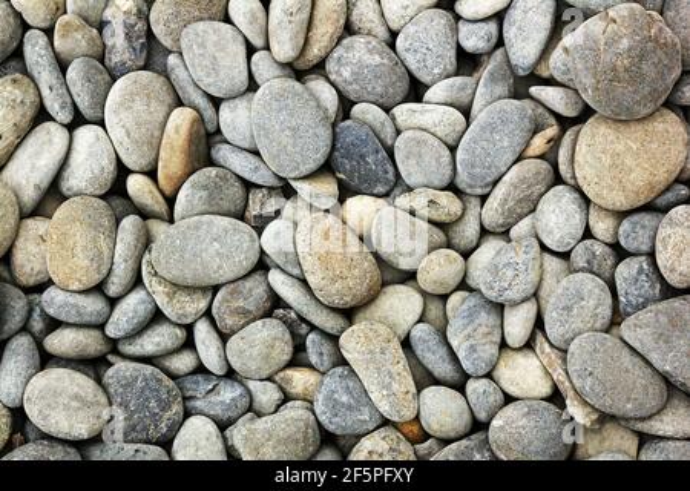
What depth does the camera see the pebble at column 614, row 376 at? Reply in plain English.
Relative to the camera, the pebble at column 614, row 376 sits at a depth of 69.6 cm.
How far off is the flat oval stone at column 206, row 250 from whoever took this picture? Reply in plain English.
The camera sees the flat oval stone at column 206, row 250 at a depth of 73.6 cm.
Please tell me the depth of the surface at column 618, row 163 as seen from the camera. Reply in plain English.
From the lens, the surface at column 618, row 163 is about 72.3 cm away.
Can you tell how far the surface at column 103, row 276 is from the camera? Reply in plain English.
The depth at the surface at column 103, row 276 is 73.6 cm.
